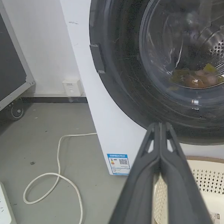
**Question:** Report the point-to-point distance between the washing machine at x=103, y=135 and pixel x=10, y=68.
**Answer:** 31.2 in

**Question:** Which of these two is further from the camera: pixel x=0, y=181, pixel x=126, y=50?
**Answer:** pixel x=0, y=181

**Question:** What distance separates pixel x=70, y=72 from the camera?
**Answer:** 46.7 in

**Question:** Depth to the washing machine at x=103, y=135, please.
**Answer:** 23.5 in

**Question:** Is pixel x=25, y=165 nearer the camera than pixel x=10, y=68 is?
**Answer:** yes

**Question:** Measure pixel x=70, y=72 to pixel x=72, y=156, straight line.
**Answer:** 20.7 in

